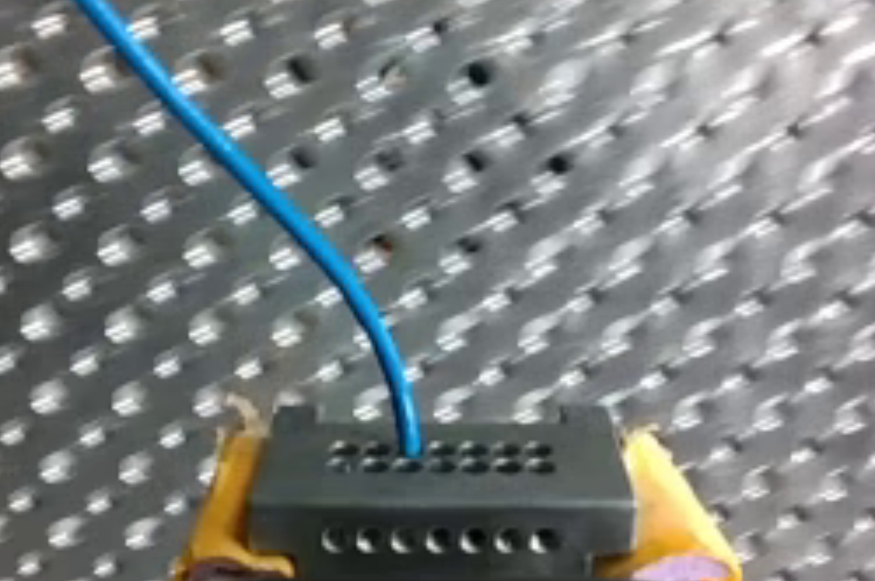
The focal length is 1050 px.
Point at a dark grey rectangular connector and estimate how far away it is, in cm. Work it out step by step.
Pixel: (449, 484)
Endpoints: (250, 490), (632, 495)
Size in the image = sqrt((632 - 250)^2 + (495 - 490)^2) = 382 px
True size: about 4.1 cm
Distance from the camera = focal length * true size / size in the image = 1050 * 4.1 / 382 = 11.3 cm
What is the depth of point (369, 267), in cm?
25.0
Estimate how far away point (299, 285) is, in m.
0.25
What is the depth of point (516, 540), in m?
0.11
